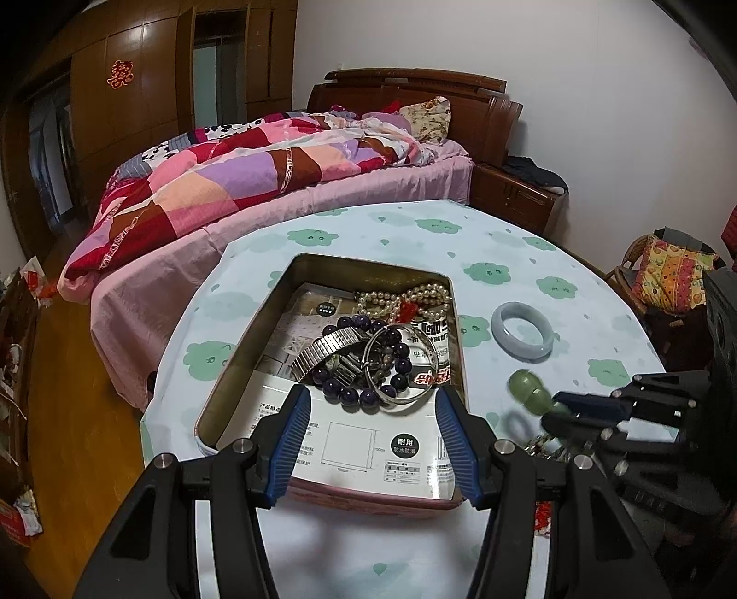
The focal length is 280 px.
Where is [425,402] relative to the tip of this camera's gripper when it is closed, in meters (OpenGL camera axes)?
(0.041, -0.028, -0.072)

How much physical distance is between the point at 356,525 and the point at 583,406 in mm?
160

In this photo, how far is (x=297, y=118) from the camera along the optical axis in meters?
1.158

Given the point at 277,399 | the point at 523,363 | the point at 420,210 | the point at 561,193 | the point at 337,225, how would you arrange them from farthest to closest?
the point at 561,193
the point at 420,210
the point at 337,225
the point at 523,363
the point at 277,399

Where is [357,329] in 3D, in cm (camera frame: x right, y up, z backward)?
(-1.1, -0.9, -21.8)

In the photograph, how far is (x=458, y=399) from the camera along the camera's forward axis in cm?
10.3

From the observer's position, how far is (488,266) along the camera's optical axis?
34.7 cm

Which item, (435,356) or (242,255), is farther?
(242,255)

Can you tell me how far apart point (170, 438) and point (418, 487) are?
0.177 meters

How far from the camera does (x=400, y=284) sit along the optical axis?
10.55 inches

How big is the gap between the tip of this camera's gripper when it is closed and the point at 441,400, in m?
0.035

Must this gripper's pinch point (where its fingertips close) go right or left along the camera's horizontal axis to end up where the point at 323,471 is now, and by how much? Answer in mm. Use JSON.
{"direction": "left", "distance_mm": 29}

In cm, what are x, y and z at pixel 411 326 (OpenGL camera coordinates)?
(3.5, -0.8, -25.3)

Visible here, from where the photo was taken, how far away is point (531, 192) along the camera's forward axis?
4.105 ft

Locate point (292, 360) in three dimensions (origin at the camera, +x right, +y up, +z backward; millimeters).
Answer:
(-63, -34, -219)

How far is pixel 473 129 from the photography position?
139.8 cm

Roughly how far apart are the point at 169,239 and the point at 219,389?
2.281 ft

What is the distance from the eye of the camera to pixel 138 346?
1.979 feet

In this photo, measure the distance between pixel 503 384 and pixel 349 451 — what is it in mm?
141

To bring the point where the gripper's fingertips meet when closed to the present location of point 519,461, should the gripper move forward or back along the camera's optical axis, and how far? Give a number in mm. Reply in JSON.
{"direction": "back", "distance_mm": 65}

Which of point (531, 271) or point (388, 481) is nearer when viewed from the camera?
point (388, 481)

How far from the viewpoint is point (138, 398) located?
632mm

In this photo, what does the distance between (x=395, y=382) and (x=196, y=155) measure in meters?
1.103

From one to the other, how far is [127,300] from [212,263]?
272 mm

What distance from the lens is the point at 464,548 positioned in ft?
0.400

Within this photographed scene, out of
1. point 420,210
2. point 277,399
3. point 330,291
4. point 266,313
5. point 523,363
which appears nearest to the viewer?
point 277,399

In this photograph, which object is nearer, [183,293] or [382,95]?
[183,293]
